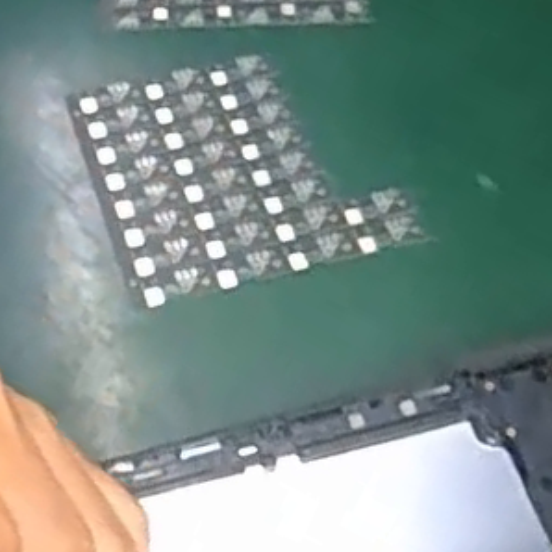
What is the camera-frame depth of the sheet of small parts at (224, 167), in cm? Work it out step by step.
Edge pixels: (125, 283), (416, 208)
Physical span across the line of sight ≈ 10.7 cm
Span in the image = √((416 − 125)² + (283 − 208)²) = 301 px
Focal length ≈ 1130 px
Distance from the camera = focal length × physical span ÷ span in the image = 1130 × 10.7 ÷ 301 = 40.2 cm
